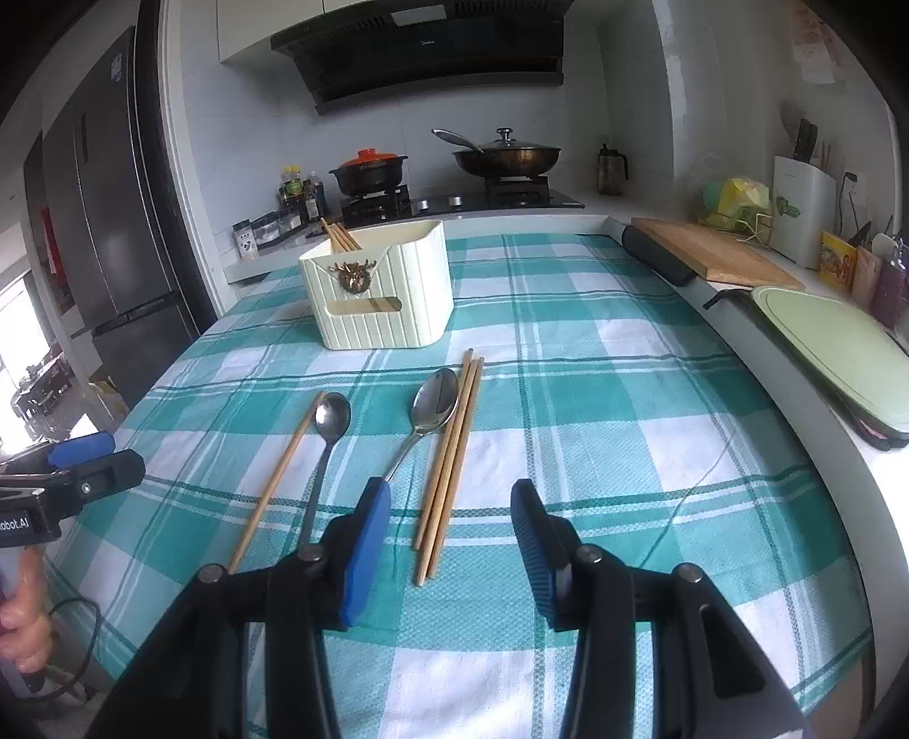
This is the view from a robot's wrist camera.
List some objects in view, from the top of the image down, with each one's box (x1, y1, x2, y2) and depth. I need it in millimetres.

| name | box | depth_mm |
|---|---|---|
| black pot | [432, 128, 560, 179] | 762 |
| glass kettle | [598, 144, 629, 196] | 921 |
| black pot | [330, 156, 407, 197] | 876 |
| gas stove | [341, 176, 585, 228] | 871 |
| wooden cutting board | [632, 218, 804, 290] | 373 |
| white knife holder | [299, 220, 453, 350] | 362 |
| wooden chopstick | [412, 348, 473, 550] | 242 |
| wooden chopstick | [415, 360, 479, 586] | 226 |
| metal spoon | [383, 368, 458, 481] | 302 |
| metal spoon | [298, 392, 351, 546] | 306 |

